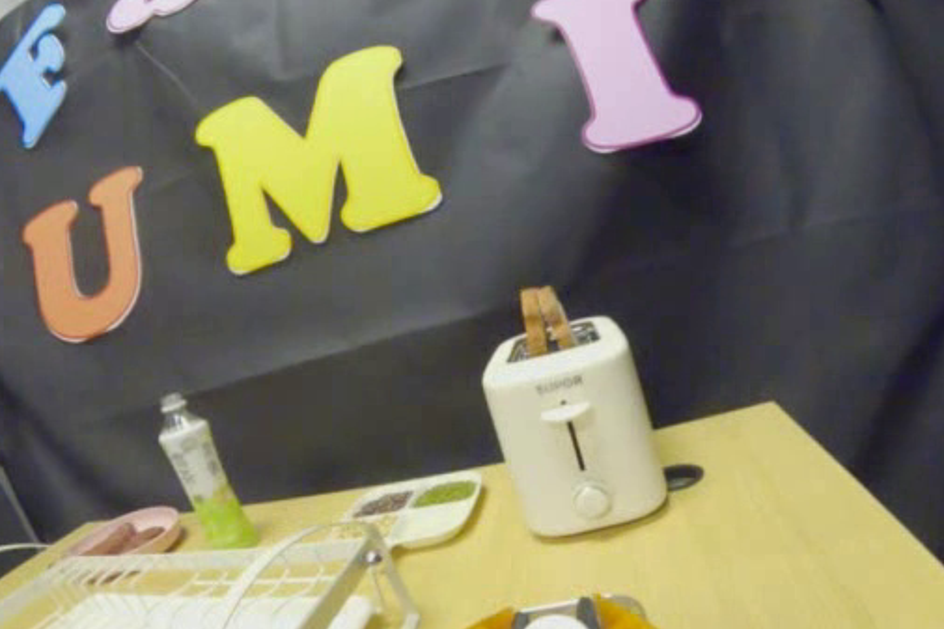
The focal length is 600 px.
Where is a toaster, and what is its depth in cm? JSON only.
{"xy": [569, 409], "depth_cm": 44.1}
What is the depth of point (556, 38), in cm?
65.4
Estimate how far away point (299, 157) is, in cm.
69.2
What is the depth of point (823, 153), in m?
0.672
